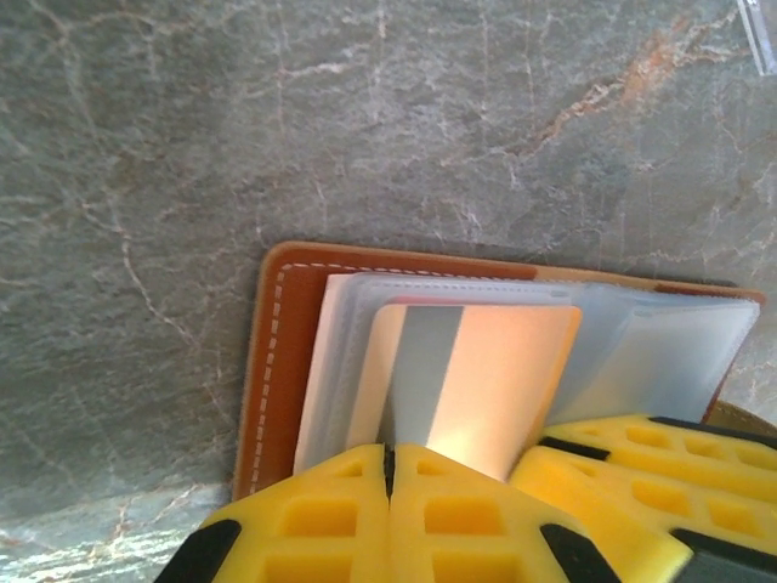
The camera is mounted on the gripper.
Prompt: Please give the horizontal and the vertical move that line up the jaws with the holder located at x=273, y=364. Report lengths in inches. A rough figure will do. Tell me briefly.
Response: 1 inch to the left and 1 inch up, roughly.

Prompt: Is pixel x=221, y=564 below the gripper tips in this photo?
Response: Yes.

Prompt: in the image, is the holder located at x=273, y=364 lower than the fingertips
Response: No.

